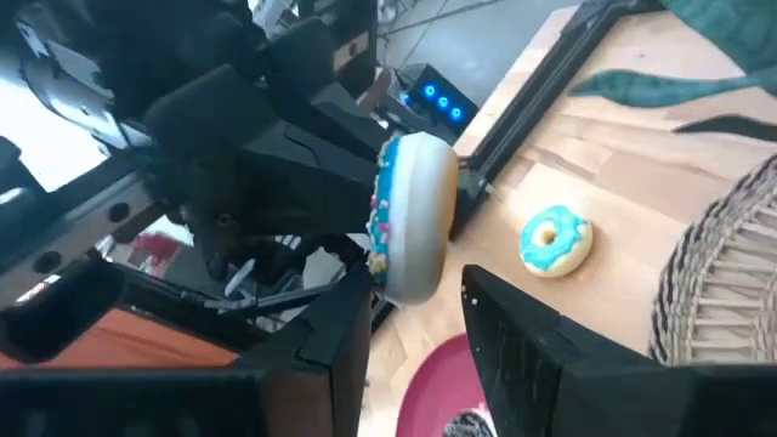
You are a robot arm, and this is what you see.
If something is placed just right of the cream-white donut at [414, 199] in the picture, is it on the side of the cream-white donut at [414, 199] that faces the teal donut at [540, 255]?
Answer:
Yes
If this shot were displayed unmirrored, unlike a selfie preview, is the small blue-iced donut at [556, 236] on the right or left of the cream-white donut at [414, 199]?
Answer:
Right
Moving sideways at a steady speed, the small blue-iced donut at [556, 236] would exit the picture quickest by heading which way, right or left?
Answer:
Right
